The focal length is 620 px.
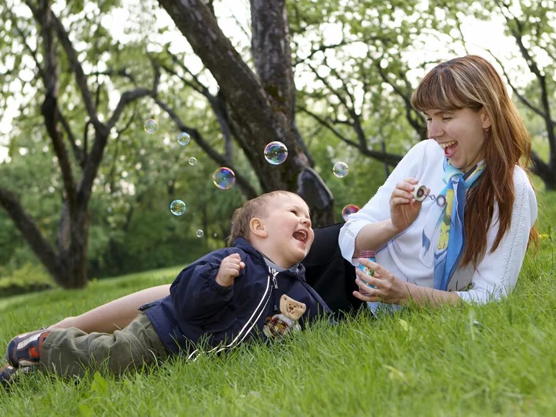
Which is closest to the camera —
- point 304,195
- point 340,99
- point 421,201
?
point 421,201

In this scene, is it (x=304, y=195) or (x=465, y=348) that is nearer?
(x=465, y=348)

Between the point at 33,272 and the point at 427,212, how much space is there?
46.5 m

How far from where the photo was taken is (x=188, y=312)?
127 inches

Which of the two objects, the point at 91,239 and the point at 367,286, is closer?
the point at 367,286

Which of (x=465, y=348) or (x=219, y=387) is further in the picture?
(x=219, y=387)

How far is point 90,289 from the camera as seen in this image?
1186 cm

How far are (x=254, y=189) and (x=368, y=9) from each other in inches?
200

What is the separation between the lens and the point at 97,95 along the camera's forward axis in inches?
509

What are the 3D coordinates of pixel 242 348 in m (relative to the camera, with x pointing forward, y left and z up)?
(3.21, 0.18, -0.73)

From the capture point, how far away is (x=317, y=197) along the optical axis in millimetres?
6099

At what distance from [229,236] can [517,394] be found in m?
2.35

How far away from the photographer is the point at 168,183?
4658 cm

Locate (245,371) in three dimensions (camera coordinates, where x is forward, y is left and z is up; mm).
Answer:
(2886, 149, -761)

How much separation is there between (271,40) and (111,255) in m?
46.4

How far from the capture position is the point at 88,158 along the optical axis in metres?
12.2

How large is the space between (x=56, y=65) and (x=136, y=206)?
36076 millimetres

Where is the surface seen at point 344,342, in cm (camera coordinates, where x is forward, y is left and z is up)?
(283, -31, -61)

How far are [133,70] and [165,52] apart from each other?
34.9 inches

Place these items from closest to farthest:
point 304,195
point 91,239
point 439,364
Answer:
1. point 439,364
2. point 304,195
3. point 91,239

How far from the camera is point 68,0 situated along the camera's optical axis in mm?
10092

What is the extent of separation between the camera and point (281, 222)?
353cm

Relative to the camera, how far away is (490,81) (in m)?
3.20
